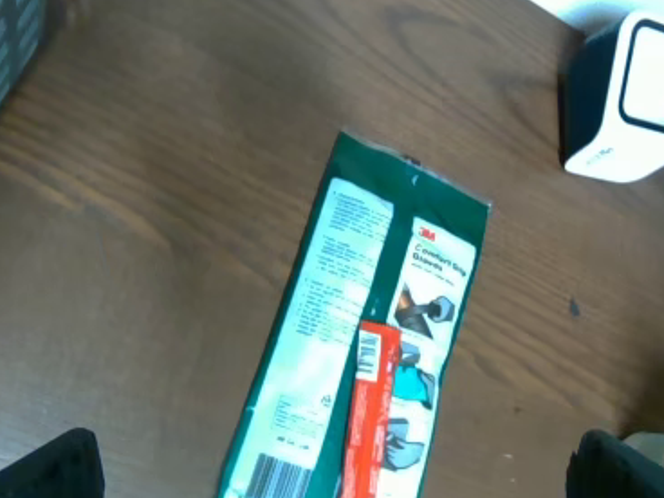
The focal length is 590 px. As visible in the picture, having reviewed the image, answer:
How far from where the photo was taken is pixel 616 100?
0.466 m

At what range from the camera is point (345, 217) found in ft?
1.386

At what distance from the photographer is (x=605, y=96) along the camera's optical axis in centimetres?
46.9

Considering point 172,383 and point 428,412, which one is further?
point 428,412

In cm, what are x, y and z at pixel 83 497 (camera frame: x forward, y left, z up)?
(9.1, 3.9, -3.9)

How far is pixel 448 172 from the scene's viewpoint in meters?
0.474

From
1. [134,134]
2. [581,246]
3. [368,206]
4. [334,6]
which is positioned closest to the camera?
[134,134]

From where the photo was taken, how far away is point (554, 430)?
464 mm

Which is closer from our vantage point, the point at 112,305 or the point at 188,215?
the point at 112,305

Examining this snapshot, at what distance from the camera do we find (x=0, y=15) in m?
0.280

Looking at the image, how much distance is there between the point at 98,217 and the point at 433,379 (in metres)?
0.253

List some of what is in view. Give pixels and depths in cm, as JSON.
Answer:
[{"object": "scanner", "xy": [632, 96], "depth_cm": 46.9}]

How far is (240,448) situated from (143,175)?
0.186m

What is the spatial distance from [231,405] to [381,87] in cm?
26.7

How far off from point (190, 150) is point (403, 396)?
0.732 ft

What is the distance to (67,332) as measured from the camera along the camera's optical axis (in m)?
0.350

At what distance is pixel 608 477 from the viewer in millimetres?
83

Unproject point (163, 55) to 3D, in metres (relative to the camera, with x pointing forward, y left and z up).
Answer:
(0.406, 0.117, 0.134)
